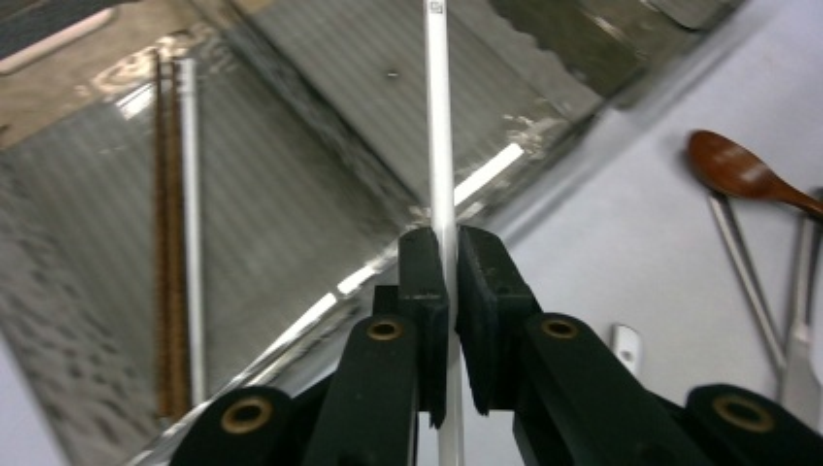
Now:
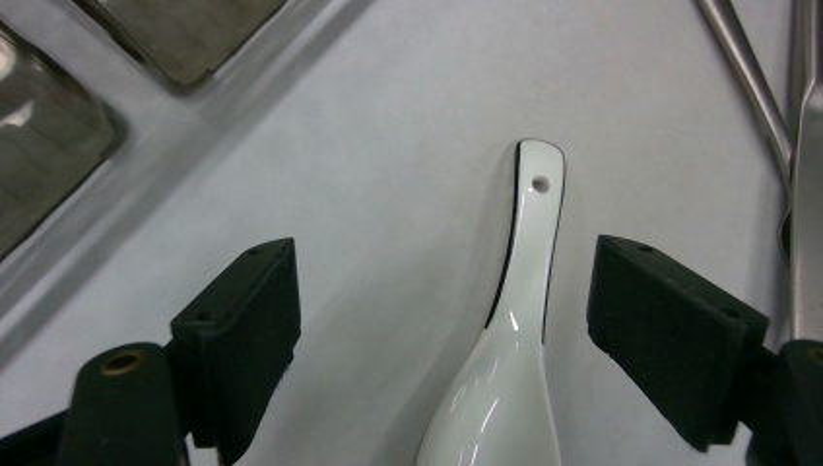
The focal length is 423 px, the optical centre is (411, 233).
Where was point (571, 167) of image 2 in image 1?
[644, 345]
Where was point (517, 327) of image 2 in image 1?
hidden
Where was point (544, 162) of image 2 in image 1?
[629, 342]
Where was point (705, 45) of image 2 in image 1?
[733, 282]
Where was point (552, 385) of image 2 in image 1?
out of view
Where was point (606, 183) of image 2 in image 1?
[665, 358]
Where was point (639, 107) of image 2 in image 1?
[689, 314]
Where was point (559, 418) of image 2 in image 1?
out of view
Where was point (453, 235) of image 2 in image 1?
hidden
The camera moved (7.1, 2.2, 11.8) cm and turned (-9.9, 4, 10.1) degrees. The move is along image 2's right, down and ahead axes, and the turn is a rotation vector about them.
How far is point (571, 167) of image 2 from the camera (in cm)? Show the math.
Match in image 1: (644, 345)
Lens distortion: small
Corrected for the turn = (644, 345) rotated by (9.9, -4, -10.1) degrees = (611, 230)
Disparity in y = 230 - 167 = 63 px
Pixels from centre = 230 - 233 = -3 px
Depth = (focal length * move down - pixels from centre * move ahead) / disparity = (423 * 2.2 - (-3) * 11.8) / 63 = (930.6 - (-35.4)) / 63 = 966 / 63 = 15.3 cm
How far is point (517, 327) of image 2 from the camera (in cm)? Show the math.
Match in image 1: hidden, so can't triangulate
Depth by eye ≈ 13.1 cm
